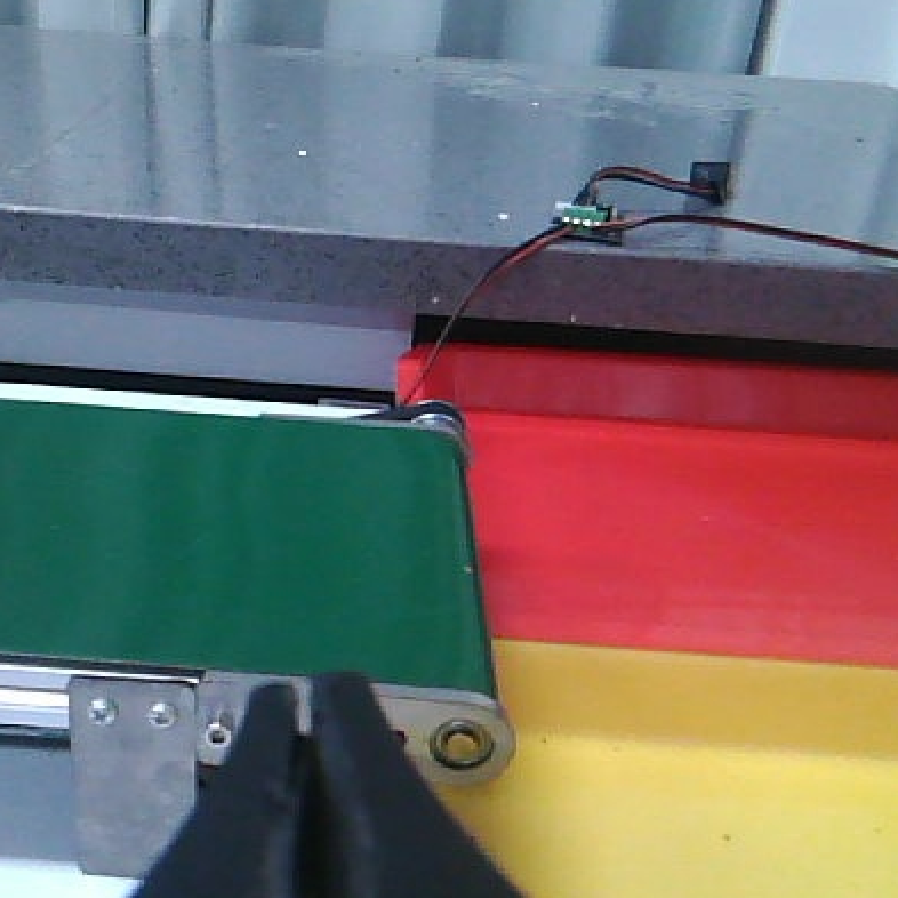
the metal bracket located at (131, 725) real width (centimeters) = 3.2
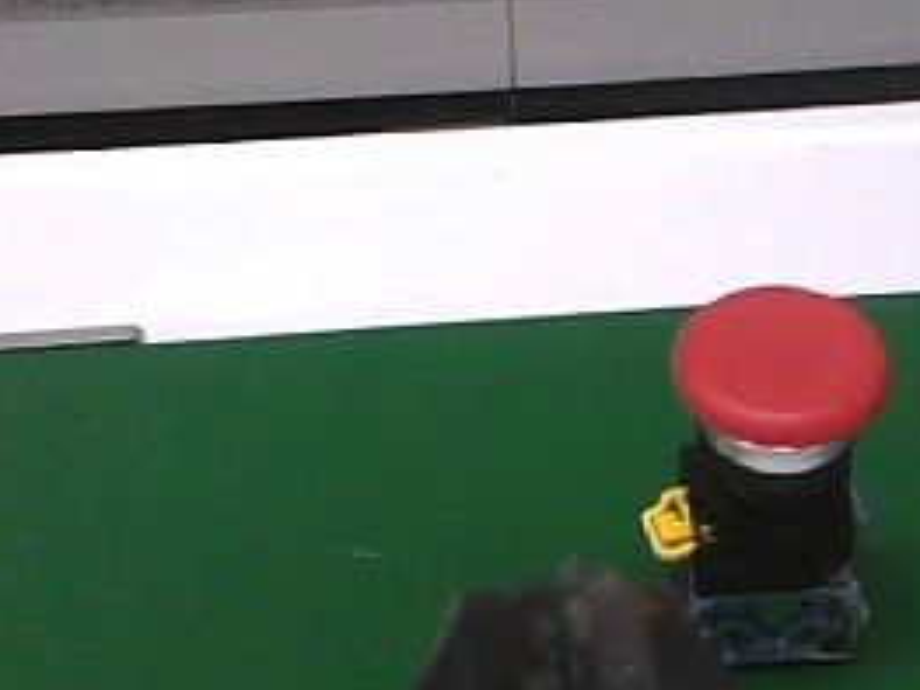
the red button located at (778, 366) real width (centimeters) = 3.8
